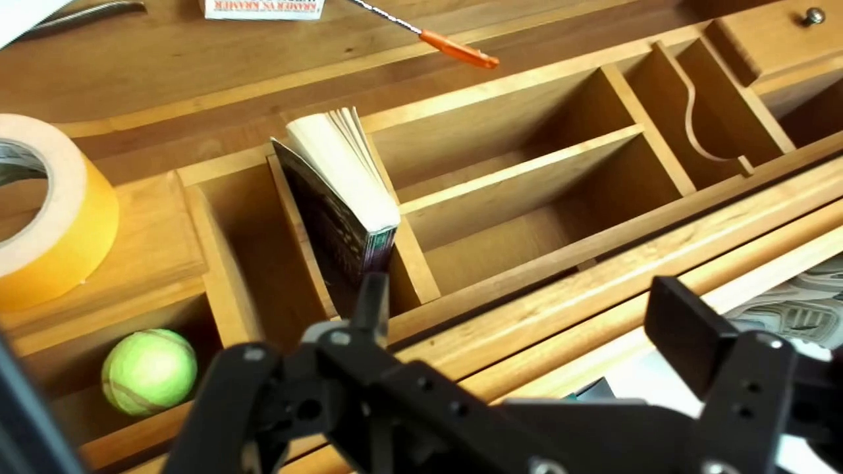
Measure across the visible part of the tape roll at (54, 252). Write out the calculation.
True size ≈ 10.7 cm
Opposite edges: (59, 130), (59, 295)
Size in the image = 295 - 130 = 165 px
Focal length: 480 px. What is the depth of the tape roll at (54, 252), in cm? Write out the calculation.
Depth = focal length · true size / size in the image = 480 · 10.7 / 165 = 31.1 cm
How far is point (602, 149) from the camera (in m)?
0.467
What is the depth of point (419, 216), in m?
0.422
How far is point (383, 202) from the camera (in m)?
0.346
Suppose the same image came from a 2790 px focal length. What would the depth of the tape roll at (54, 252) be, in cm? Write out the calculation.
Depth = focal length · true size / size in the image = 2790 · 10.7 / 165 = 180.9 cm
